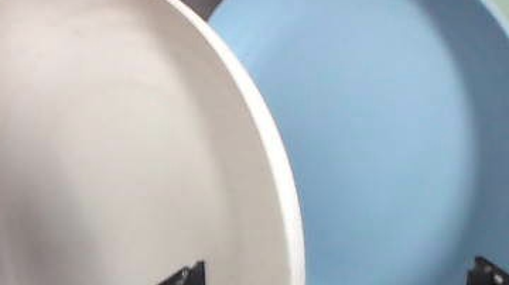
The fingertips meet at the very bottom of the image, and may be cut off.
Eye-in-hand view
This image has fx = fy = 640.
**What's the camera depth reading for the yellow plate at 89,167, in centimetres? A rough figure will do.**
26

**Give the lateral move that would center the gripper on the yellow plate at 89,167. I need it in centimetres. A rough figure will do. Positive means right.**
-10

